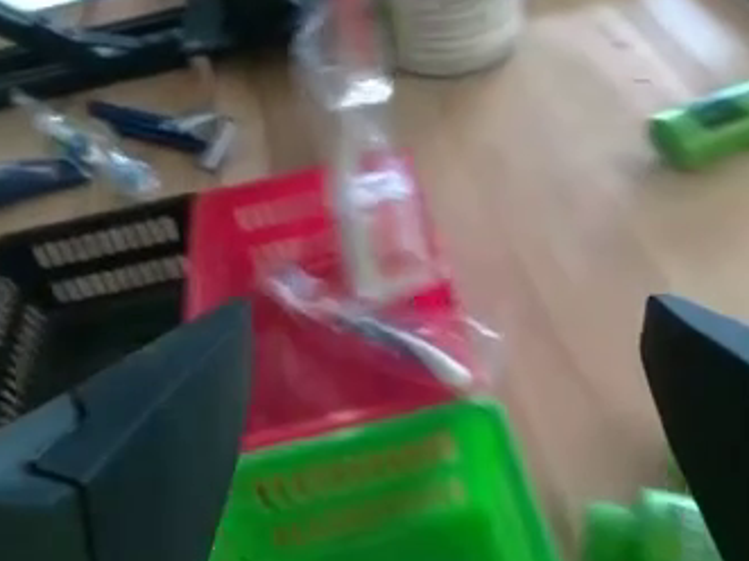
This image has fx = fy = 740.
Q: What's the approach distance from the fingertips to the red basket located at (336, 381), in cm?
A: 19.6 cm
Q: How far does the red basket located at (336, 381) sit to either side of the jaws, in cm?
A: left 3.8 cm
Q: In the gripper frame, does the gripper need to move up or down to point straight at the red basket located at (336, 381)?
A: down
